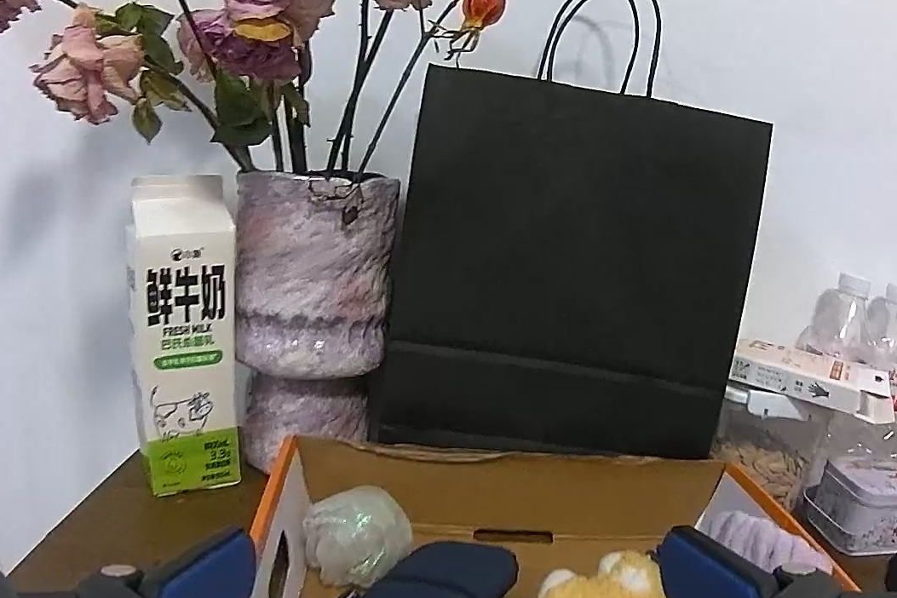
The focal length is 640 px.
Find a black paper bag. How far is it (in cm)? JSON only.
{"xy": [577, 244], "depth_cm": 42.8}
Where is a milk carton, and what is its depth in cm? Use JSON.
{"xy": [180, 236], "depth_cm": 39.1}
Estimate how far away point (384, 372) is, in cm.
46.0
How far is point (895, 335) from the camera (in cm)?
51.9
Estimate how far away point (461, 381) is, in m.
0.459
